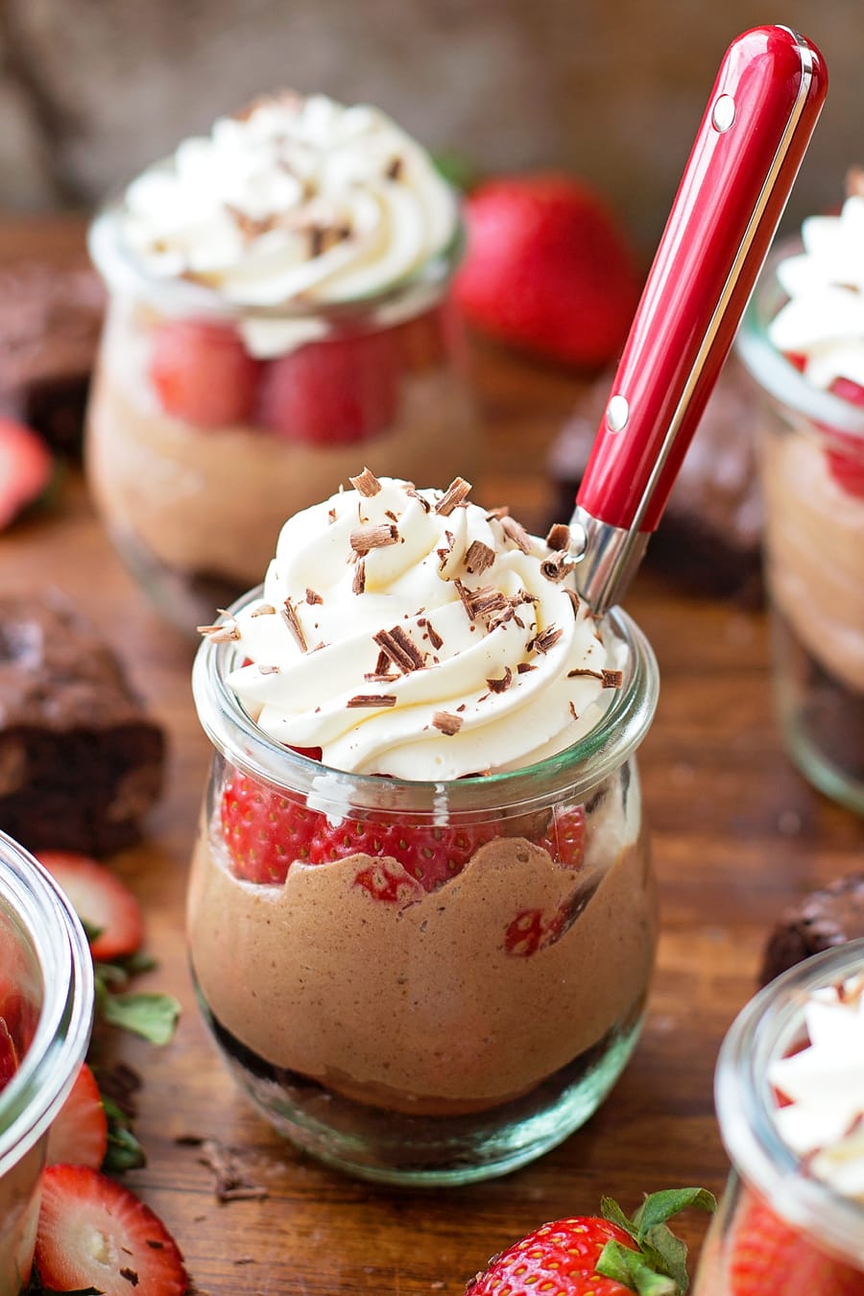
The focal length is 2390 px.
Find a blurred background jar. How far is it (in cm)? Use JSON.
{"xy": [268, 340], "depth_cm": 42.1}
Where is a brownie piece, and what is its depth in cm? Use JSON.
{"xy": [696, 496], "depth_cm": 48.3}
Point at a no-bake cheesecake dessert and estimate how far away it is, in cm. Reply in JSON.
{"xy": [422, 837], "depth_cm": 31.8}
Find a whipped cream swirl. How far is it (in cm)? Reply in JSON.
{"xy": [422, 636], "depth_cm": 32.7}
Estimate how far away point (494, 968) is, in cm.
32.4
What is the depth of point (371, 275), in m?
0.427
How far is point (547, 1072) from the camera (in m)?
0.337
